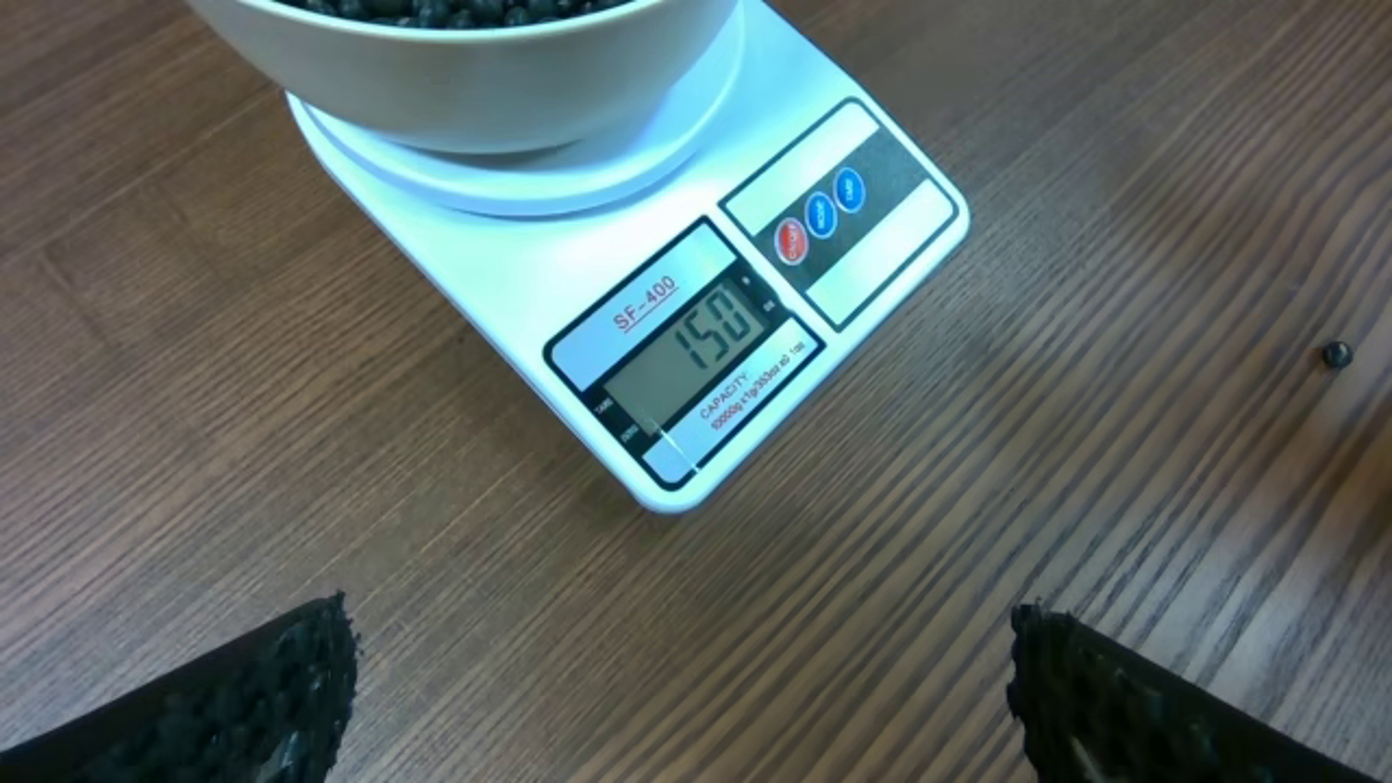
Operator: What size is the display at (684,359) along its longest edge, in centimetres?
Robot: Around 4.9 centimetres, longest side.
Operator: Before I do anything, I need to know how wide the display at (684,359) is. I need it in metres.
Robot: It measures about 0.020 metres.
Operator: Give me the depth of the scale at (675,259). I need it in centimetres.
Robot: It's about 21.3 centimetres away.
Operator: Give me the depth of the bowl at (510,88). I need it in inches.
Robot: Its depth is about 5.8 inches.
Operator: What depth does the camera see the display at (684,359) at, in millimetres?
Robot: The depth is 208 millimetres.
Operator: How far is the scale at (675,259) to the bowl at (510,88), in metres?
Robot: That's roughly 0.078 metres.
